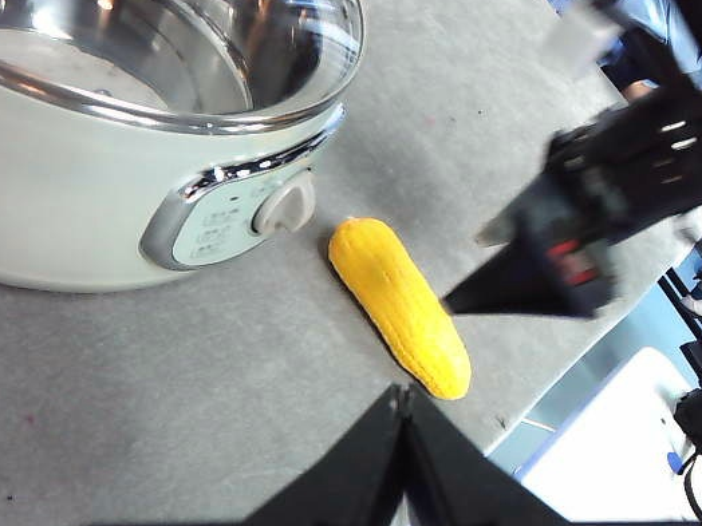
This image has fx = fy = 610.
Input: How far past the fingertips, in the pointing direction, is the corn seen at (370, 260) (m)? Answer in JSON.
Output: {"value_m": 0.251}
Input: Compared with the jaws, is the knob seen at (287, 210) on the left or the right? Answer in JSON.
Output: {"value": "left"}
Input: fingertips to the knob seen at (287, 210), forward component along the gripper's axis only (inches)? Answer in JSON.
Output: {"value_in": 7.3}
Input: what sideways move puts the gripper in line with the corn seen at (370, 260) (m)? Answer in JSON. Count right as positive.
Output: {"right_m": -0.020}
